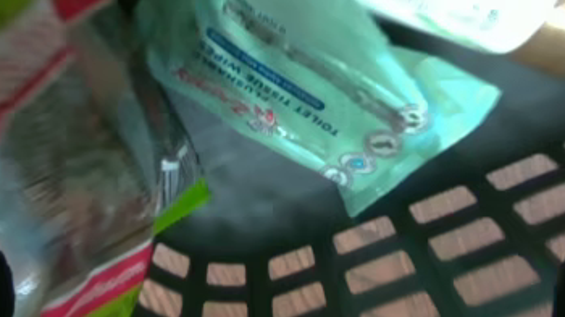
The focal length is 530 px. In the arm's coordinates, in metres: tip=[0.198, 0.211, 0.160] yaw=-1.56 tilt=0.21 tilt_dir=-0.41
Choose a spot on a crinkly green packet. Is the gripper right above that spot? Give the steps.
Crinkly green packet: at (267, 44)
Spot straight below the gripper: (248, 109)
Gap right in the picture ≈ 0.006 m
Gap up in the picture ≈ 0.026 m
Picture right, in the arm's axes = (cos(yaw), sin(yaw)) = (cos(-1.56), sin(-1.56)) = (0.011, -1.000)
Picture up, in the arm's axes = (-sin(yaw), cos(yaw)) = (1.000, 0.011)
Move = gap right · picture right + gap up · picture up = 0.006 · (0.011, -1.000) + 0.026 · (1.000, 0.011) = (0.026, -0.006) m
New position = tip + move = (0.198, 0.211) + (0.026, -0.006) = (0.224, 0.205) m
Distance to move = √(0.026² + (-0.006)²) = 0.027 m
Lined up (within 0.02 m)? 0.027 ≥ 0.02, so no
